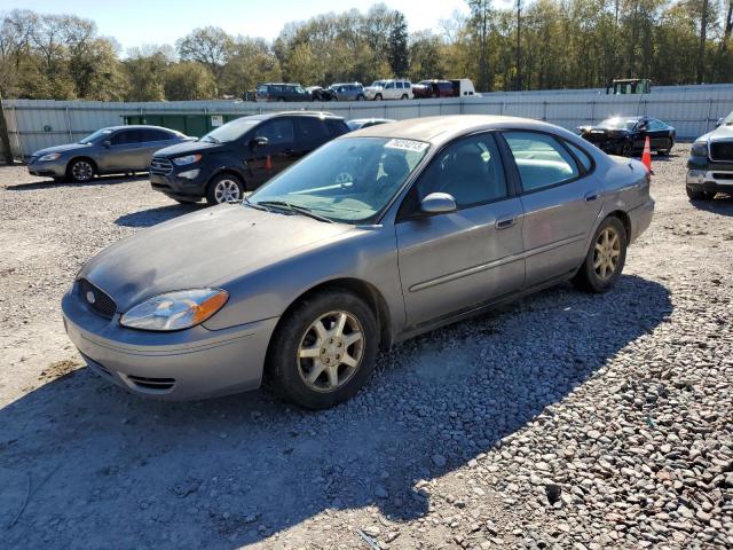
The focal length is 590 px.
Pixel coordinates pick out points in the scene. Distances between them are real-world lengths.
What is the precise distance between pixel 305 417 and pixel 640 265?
455 centimetres

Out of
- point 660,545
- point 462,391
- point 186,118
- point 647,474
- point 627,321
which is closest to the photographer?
point 660,545

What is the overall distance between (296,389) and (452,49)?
82.2 meters

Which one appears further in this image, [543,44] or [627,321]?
[543,44]

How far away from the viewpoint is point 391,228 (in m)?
3.66

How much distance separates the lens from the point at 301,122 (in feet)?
36.7

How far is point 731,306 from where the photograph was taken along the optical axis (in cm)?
493

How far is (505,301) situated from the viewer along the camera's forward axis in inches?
176

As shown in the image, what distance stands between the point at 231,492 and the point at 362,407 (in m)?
1.00

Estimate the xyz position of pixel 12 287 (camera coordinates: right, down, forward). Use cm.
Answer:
(-372, 13, 616)

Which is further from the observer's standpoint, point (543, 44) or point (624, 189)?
point (543, 44)

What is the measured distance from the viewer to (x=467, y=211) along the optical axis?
13.3ft

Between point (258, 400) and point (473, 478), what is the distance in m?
1.45

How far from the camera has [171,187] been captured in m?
10.4

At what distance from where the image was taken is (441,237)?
3.86m

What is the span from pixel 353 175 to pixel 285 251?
1074mm

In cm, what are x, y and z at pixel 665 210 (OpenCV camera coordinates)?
(485, -105, 950)

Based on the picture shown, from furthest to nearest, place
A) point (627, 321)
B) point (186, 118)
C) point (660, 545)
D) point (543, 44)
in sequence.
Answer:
point (543, 44)
point (186, 118)
point (627, 321)
point (660, 545)

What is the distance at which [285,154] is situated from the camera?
1085cm

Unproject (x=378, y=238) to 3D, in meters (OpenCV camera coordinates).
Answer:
(0.07, -0.22, 3.58)

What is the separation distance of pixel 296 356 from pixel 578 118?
28.4 meters

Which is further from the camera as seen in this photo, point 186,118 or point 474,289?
point 186,118

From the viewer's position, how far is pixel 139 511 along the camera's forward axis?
2676 mm
